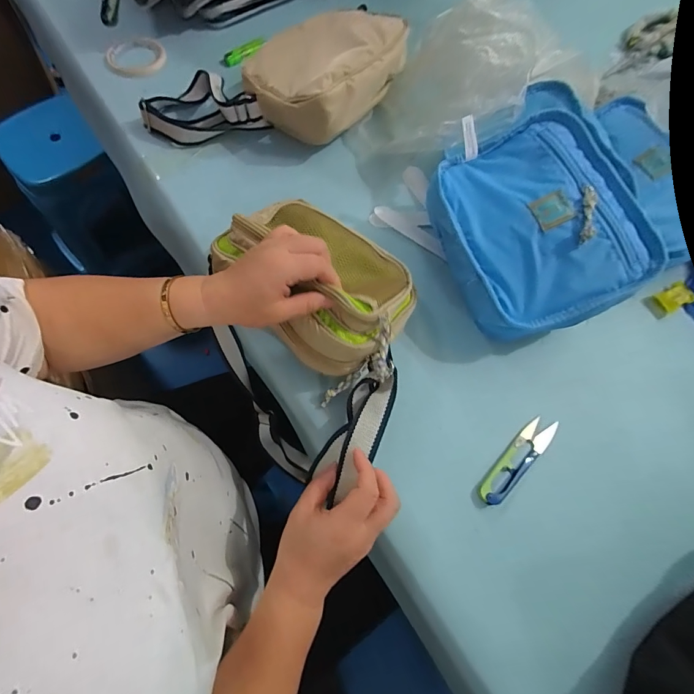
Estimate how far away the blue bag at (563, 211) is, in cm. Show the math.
Opposite edges: (529, 86), (633, 295)
Real span ~ 26.8 cm
Span in the image = sqrt((633 - 529)**2 + (295 - 86)**2) = 233 px
Focal length ~ 350 px
Distance = focal length * real span / span in the image = 350 * 26.8 / 233 = 40.3 cm
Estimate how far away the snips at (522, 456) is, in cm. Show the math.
Opposite edges: (555, 422), (485, 505)
Real span ~ 11.6 cm
Span in the image = sqrt((555 - 485)**2 + (505 - 422)**2) = 109 px
Distance = focal length * real span / span in the image = 350 * 11.6 / 109 = 37.2 cm
